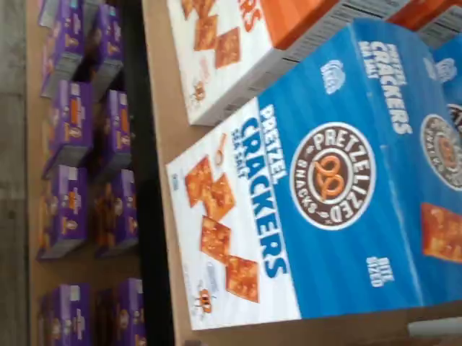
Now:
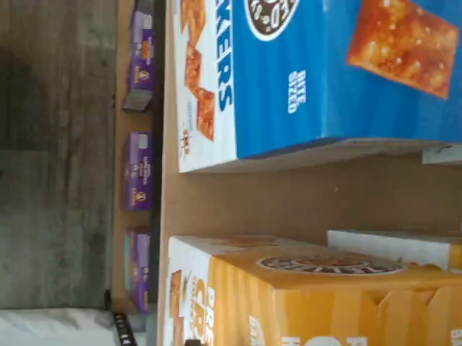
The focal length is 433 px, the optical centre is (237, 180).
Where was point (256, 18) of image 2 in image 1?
[311, 212]
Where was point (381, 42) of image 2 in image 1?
[437, 237]
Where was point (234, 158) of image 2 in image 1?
[296, 318]
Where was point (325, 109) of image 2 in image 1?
[418, 286]
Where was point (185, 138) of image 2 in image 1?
[204, 298]
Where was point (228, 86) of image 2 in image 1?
[279, 258]
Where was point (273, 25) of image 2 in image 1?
[334, 220]
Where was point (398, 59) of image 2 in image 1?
[448, 246]
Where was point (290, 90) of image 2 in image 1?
[371, 269]
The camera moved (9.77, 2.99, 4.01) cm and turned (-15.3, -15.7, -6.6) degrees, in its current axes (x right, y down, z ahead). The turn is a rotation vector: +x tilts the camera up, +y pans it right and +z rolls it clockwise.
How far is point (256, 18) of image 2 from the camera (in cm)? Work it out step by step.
Match in image 1: (311, 212)
Lens distortion: small
Corrected for the turn = (311, 212) rotated by (15.3, 15.7, 6.6) degrees = (447, 109)
Shift in x = 447 - 256 = 191 px
Pixels from centre = 447 - 237 = 210 px
Depth = (focal length * move right - pixels from centre * move ahead) / shift = (433 * 9.77 - 210 * 4.01) / 191 = (4230.41 - 842.1) / 191 = 3388.31 / 191 = 17.7 cm
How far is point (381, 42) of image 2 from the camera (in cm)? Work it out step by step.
Match in image 1: (437, 237)
Lens distortion: small
Corrected for the turn = (437, 237) rotated by (15.3, 15.7, 6.6) degrees = (602, 155)
Shift in x = 602 - 381 = 221 px
Pixels from centre = 602 - 237 = 365 px
Depth = (focal length * move right - pixels from centre * move ahead) / shift = (433 * 9.77 - 365 * 4.01) / 221 = (4230.41 - 1463.65) / 221 = 2766.76 / 221 = 12.5 cm
